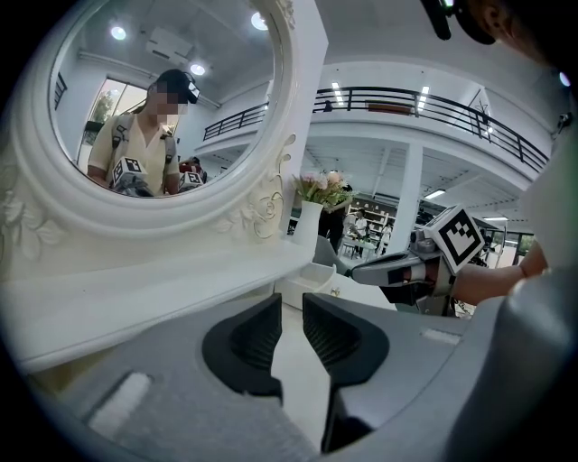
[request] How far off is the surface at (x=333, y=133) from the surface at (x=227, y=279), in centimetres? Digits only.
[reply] 267.2
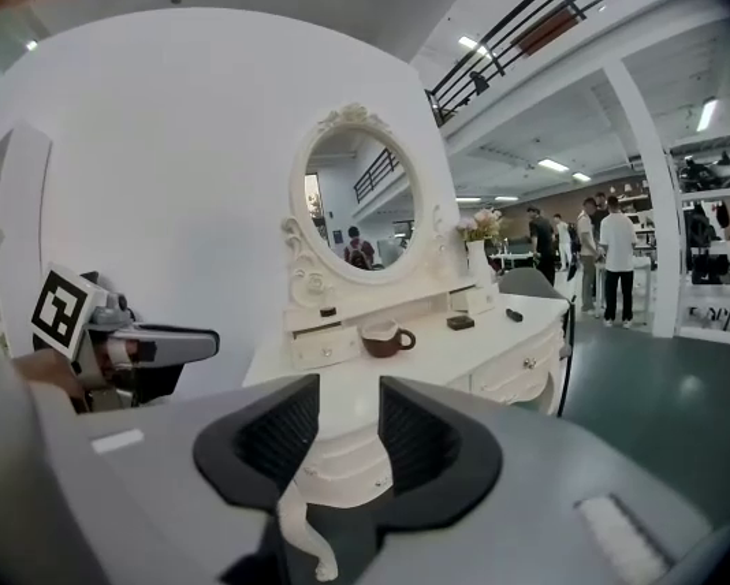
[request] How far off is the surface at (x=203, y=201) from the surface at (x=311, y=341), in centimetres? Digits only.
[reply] 60.0
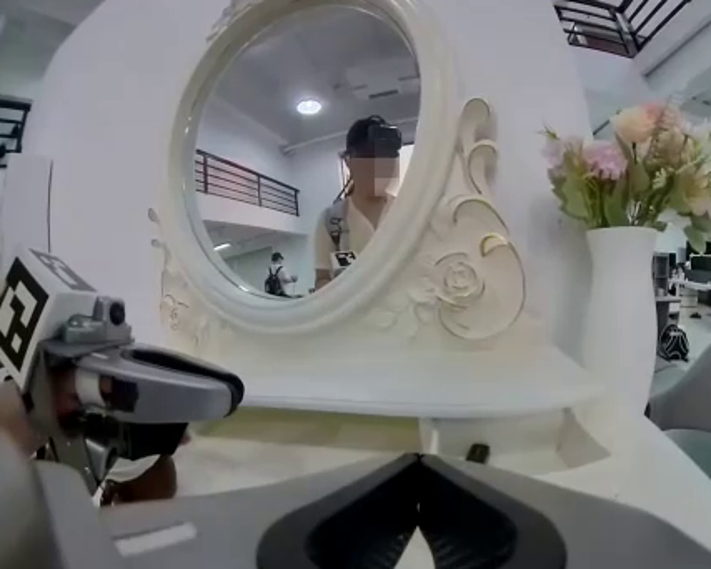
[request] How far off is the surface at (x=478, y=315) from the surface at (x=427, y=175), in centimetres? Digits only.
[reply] 18.3
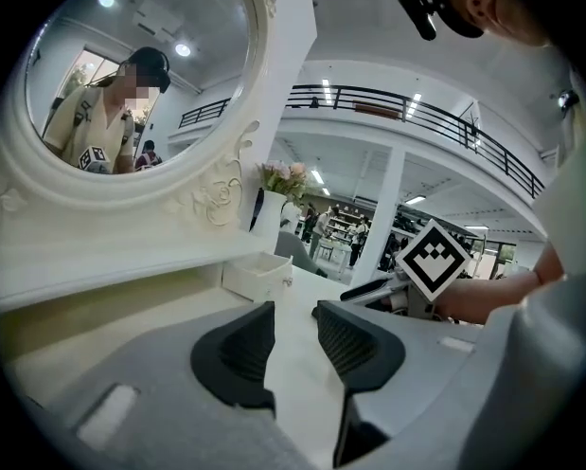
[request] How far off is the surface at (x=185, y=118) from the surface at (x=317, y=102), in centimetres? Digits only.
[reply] 415.0
